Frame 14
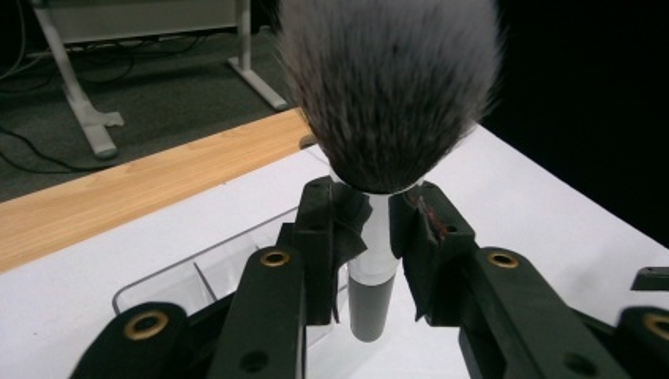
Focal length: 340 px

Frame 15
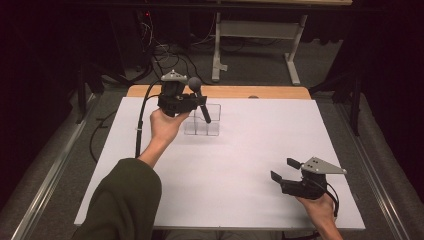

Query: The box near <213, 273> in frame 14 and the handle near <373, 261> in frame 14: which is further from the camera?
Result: The box.
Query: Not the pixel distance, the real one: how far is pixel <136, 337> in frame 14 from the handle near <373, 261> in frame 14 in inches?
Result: Approximately 2.3 inches.
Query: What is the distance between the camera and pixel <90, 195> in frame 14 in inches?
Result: Approximately 13.8 inches.
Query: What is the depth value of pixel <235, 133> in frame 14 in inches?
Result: Approximately 18.0 inches.
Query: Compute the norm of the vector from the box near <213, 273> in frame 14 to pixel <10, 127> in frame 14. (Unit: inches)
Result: Approximately 62.1 inches.
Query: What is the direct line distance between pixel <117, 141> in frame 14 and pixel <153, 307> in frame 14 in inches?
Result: Approximately 58.6 inches.
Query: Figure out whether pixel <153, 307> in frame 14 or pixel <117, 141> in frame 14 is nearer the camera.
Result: Pixel <153, 307> in frame 14.
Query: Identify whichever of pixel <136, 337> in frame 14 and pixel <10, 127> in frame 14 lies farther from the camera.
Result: Pixel <10, 127> in frame 14.
